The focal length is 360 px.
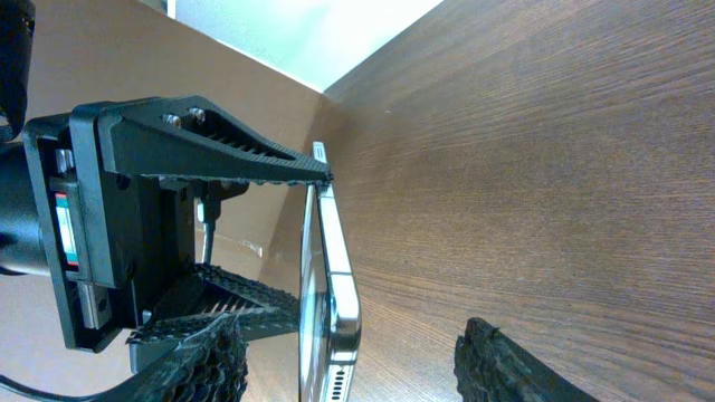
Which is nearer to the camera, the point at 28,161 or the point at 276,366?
the point at 28,161

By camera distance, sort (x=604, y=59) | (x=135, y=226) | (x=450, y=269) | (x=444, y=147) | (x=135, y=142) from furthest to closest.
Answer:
(x=444, y=147) > (x=450, y=269) > (x=604, y=59) > (x=135, y=226) > (x=135, y=142)

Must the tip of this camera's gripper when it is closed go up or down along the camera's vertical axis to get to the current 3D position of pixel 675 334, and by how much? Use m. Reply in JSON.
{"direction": "down", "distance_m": 0.031}

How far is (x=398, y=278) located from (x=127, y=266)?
10.96 inches

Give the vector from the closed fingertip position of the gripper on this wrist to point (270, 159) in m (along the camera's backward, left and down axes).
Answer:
(-0.052, 0.033, -0.051)

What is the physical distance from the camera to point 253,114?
0.824m

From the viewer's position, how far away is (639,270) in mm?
199

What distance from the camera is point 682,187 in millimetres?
196

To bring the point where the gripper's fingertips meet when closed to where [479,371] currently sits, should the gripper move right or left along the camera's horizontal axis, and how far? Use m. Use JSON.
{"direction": "right", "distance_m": 0.029}

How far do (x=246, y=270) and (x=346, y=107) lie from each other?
16.71 inches

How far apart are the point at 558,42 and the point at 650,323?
233mm

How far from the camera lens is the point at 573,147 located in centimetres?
26.0

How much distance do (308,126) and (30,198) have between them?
2.503 feet

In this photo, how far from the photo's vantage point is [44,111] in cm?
66.5

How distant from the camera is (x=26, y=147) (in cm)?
12.3

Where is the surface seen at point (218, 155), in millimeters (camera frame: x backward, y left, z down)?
(-133, 50, -16)

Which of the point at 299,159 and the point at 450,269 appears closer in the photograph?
the point at 299,159

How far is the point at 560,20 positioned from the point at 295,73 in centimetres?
62.6

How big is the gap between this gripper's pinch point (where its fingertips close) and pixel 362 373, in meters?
0.317

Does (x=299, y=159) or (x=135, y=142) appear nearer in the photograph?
(x=135, y=142)

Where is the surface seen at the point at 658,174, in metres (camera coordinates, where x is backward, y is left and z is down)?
(-0.207, -0.176, -0.015)

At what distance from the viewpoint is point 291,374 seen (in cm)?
51.6

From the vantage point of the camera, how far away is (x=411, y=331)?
1.102ft

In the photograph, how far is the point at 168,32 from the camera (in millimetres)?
756

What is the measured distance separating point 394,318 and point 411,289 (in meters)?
0.035

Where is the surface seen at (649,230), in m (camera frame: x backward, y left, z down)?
(-0.202, -0.166, 0.017)

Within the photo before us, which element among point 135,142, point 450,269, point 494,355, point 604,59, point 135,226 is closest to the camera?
point 494,355
